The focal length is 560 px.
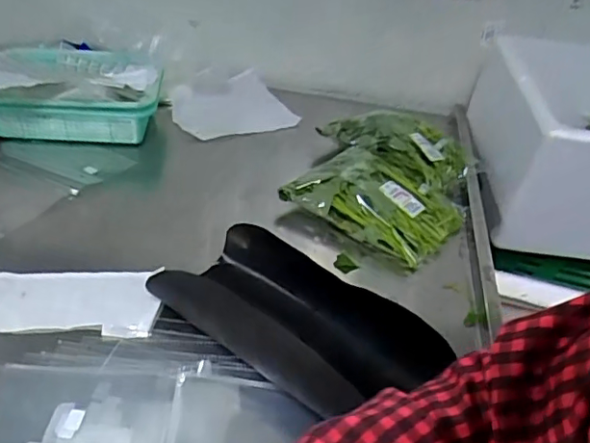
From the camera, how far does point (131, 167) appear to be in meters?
1.307

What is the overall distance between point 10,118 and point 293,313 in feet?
2.847

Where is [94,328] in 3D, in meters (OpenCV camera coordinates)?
(-0.284, 0.152, 0.784)

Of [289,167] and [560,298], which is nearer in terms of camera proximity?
[560,298]

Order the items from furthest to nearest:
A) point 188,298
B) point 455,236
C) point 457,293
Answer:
point 455,236
point 457,293
point 188,298

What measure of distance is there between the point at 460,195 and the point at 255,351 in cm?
81.6

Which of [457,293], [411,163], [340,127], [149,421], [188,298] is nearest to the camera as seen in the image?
[149,421]

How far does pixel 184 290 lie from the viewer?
753 mm

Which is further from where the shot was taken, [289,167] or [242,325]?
[289,167]

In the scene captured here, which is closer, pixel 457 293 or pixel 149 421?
pixel 149 421

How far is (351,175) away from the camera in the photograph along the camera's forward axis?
3.738 feet

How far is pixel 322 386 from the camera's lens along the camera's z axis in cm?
66.1

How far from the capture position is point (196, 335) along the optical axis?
0.790 m

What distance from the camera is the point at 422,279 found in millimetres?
1002

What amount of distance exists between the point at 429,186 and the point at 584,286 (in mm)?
466

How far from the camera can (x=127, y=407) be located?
0.678 metres

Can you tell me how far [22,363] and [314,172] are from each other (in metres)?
0.660

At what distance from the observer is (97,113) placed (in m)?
1.324

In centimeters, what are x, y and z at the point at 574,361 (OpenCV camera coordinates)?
(17.2, 8.7, 35.8)

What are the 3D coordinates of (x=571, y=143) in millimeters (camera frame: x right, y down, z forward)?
(551, -157, 1155)

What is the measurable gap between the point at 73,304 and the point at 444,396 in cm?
59.3

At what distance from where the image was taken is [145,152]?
1.368 metres

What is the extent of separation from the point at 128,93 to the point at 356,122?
0.576 metres
